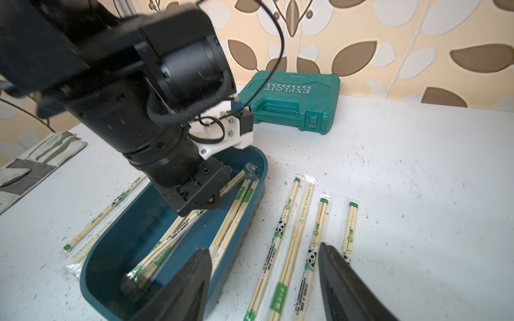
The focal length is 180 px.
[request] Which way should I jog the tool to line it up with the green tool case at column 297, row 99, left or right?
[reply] right
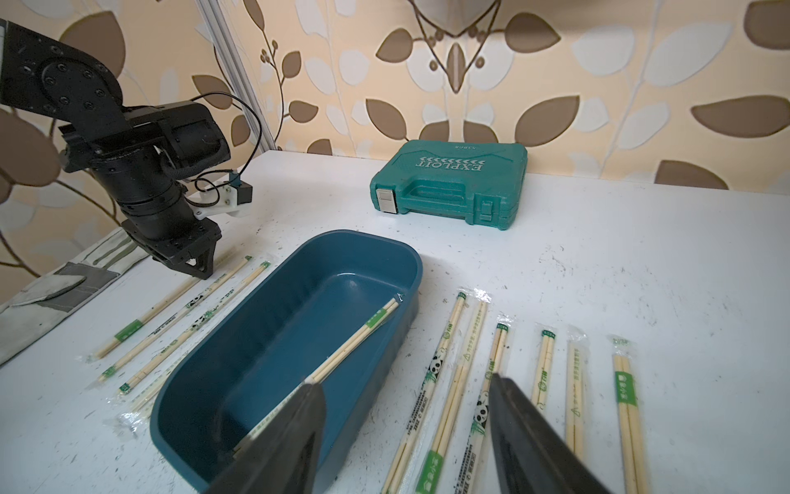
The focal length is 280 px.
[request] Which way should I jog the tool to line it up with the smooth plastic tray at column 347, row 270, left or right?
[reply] left
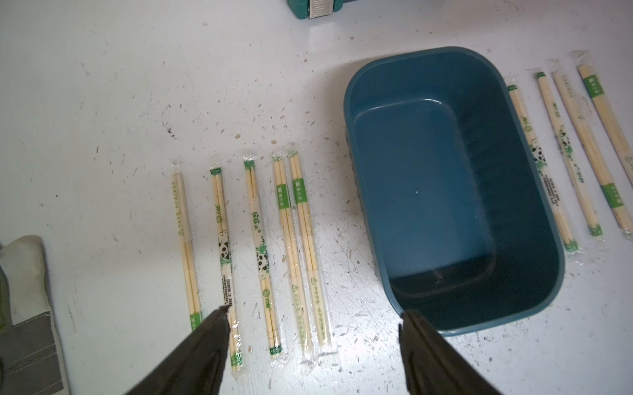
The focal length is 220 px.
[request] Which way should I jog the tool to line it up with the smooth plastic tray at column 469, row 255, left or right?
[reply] right
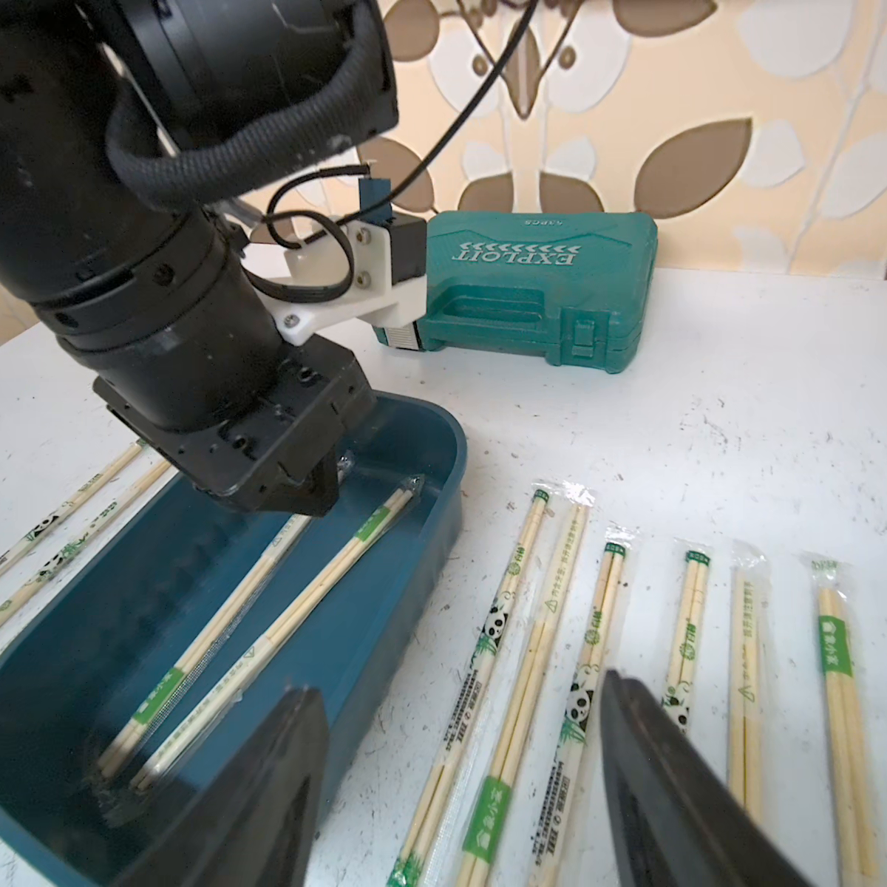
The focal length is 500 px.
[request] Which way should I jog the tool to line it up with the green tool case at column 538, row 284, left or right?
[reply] right
